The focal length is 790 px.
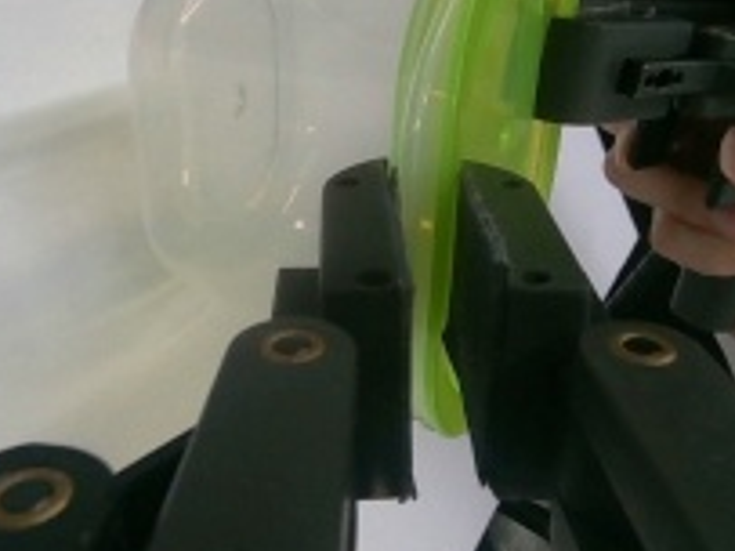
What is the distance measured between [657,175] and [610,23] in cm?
7.6

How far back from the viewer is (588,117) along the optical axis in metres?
0.186

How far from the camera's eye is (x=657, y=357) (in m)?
0.075

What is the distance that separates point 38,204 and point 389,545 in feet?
0.445

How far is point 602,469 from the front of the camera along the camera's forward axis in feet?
0.247

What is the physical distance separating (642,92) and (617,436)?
0.135 metres

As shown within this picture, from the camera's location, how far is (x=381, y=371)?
83mm

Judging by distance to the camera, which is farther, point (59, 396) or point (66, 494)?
point (59, 396)

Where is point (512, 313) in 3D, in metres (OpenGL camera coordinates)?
(0.015, -0.004, -0.082)

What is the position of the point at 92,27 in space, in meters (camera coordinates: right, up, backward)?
(-0.065, 0.058, -0.183)

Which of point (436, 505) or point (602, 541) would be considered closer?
point (602, 541)

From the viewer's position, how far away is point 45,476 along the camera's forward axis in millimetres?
62

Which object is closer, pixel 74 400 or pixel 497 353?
pixel 497 353

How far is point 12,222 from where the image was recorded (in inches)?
6.07

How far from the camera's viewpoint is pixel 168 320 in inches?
7.12

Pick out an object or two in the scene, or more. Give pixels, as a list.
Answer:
- lime-green lid (497, 34)

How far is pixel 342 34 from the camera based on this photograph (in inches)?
5.33

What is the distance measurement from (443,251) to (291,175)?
47 millimetres
